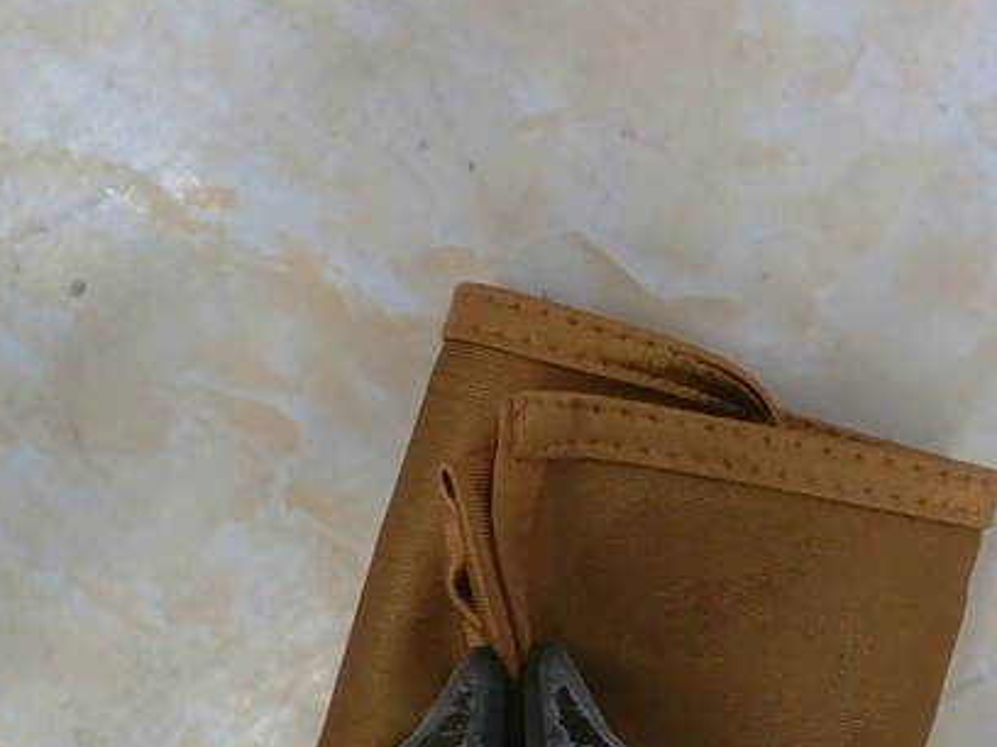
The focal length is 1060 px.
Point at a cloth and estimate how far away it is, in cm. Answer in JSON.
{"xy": [636, 518], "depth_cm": 14.8}
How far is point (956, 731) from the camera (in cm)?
16.6
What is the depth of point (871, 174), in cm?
16.3
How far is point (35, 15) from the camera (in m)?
0.164
